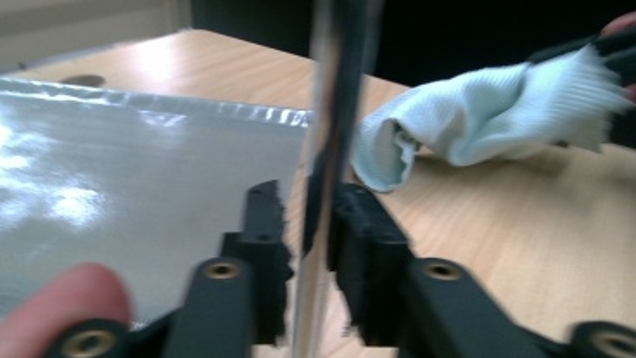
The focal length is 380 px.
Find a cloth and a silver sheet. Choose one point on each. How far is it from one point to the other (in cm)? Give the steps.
Cloth: at (481, 116), depth ≈ 28.3 cm
Silver sheet: at (63, 175), depth ≈ 27.5 cm
Gap in the image plane ≈ 31.6 cm
Depth gap = 28.3 − 27.5 = 0.8 cm
Straight-line distance = √(gap in the image plane² + depth gap²) = √(31.6² + 0.8²) = 31.6 cm
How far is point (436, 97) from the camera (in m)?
0.276
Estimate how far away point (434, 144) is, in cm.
28.6
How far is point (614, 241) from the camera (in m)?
0.240
